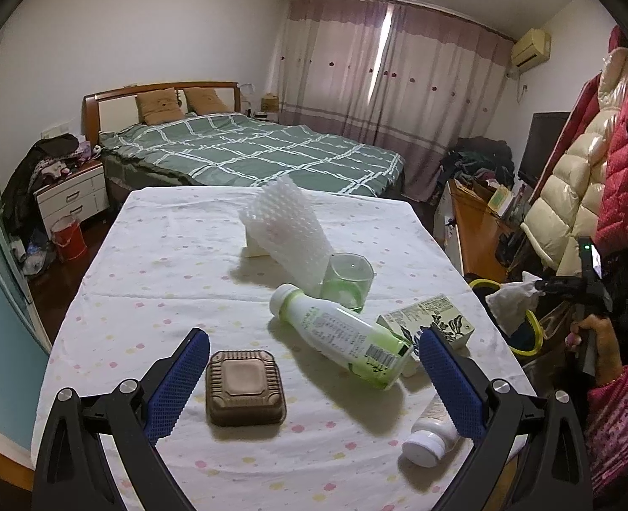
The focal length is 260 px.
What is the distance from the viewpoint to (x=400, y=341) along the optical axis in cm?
20.4

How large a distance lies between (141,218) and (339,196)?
0.41m

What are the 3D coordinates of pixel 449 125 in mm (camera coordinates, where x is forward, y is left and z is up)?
(2442, -1576, 1521)

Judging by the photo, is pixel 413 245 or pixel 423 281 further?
pixel 413 245

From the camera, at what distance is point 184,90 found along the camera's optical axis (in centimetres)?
195.8

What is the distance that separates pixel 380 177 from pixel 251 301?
1.25 meters

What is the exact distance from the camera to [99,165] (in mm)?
1286

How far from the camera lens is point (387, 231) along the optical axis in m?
0.51

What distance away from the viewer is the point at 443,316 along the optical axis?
0.948 feet

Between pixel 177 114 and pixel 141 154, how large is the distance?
907 mm

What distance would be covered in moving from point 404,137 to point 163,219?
118.79 inches

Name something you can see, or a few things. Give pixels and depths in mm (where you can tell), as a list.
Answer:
- tipped green-white bottle (339, 335): 222 mm
- brown square tray (245, 389): 181 mm
- clear cup (347, 284)
- nightstand (72, 196)
- green-checked bed (255, 152): 1490 mm
- small white bottle (429, 436): 155 mm

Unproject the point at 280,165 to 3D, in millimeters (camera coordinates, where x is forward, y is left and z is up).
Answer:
(1314, 176, 478)

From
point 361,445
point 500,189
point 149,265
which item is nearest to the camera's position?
point 361,445

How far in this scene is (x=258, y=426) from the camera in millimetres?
182

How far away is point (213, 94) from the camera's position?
7.279 ft

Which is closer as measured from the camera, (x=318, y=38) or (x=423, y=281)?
(x=423, y=281)

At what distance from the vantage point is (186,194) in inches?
18.21
